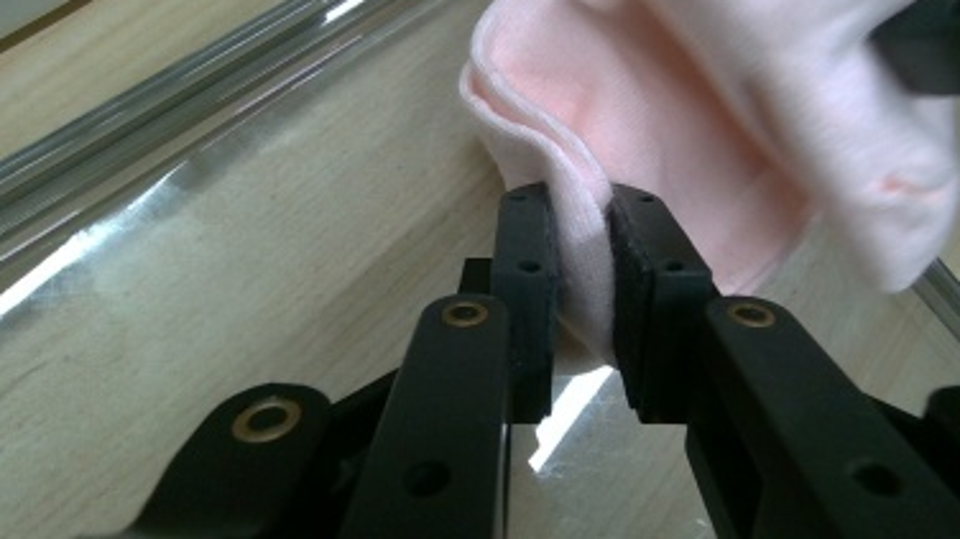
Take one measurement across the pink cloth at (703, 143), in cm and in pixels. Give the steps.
Physical size ≈ 7.4 cm
Opposite edges: (486, 143), (951, 143)
Apparent size = 951 - 486 = 465 px
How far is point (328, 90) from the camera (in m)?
0.12
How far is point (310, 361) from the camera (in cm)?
10.4
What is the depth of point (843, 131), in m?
0.08
